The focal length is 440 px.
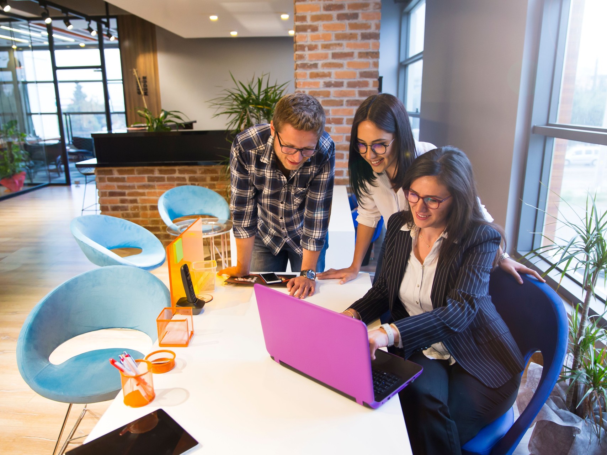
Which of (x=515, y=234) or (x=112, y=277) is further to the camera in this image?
(x=515, y=234)

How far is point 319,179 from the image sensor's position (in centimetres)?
193

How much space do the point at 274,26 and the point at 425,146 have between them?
22.1 feet

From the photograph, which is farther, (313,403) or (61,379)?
(61,379)

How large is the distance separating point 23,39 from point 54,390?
28.7 feet

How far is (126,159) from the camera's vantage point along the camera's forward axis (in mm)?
5198

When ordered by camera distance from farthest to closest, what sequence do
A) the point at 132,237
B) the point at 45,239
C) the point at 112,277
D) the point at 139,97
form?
the point at 139,97 → the point at 45,239 → the point at 132,237 → the point at 112,277

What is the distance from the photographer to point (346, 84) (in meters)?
3.87

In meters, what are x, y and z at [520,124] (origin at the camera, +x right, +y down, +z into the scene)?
(1.29, -0.61, 2.66)

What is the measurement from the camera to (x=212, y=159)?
5.25m

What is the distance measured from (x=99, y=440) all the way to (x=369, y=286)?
46.4 inches

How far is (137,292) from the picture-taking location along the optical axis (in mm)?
1898

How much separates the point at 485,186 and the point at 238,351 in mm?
2407

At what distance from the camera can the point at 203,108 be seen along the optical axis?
9.56 metres

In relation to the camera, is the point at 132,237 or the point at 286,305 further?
the point at 132,237

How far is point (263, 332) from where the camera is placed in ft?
4.47

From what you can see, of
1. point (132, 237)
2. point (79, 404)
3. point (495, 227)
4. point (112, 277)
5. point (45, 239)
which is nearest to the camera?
point (495, 227)

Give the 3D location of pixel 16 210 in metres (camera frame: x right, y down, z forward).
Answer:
(-4.63, -0.27, 7.04)

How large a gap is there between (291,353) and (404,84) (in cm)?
751

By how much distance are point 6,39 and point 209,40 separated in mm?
3664

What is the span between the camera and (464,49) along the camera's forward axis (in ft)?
12.2

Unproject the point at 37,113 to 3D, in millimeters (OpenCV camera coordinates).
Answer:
(-5205, -2232, 8566)

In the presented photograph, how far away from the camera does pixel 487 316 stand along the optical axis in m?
1.46
